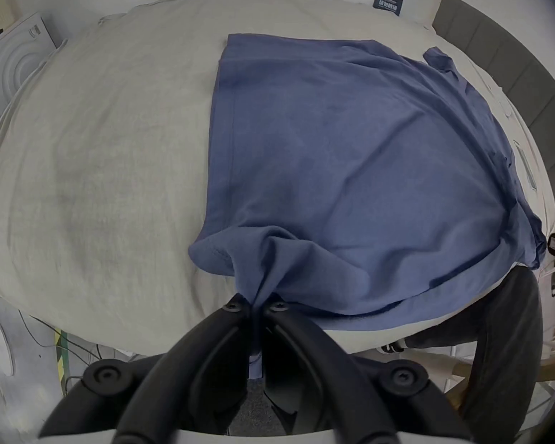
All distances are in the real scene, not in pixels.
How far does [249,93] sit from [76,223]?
228 mm

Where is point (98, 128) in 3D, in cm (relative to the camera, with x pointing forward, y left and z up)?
(16.4, 21.6, 11.1)

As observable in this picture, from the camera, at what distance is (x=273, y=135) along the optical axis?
188 millimetres

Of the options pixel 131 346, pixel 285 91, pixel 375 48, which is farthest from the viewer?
pixel 375 48

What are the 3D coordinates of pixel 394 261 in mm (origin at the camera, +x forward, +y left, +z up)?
(175, -112, -40)

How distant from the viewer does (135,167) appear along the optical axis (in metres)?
0.156

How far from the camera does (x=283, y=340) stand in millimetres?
81

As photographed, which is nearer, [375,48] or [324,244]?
[324,244]

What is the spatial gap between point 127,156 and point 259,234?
15.5 cm

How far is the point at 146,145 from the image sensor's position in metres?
0.164

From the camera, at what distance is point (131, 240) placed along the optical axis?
0.140 metres

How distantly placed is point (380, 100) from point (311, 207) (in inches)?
7.67

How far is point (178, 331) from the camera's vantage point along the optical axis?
13.5 cm

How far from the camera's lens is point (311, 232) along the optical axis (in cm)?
16.8

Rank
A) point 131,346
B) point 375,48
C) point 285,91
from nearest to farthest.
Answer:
point 131,346 → point 285,91 → point 375,48

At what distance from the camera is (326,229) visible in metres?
0.172

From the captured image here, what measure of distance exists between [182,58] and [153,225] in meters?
0.252

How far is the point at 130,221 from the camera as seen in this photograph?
0.470ft

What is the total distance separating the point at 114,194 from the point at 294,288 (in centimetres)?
17.8

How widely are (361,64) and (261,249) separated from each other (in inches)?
12.86

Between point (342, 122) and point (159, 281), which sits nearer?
point (159, 281)

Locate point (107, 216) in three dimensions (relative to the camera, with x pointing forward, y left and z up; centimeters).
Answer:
(14.1, 15.3, 0.2)

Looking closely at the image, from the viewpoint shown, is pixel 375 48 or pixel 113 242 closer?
pixel 113 242
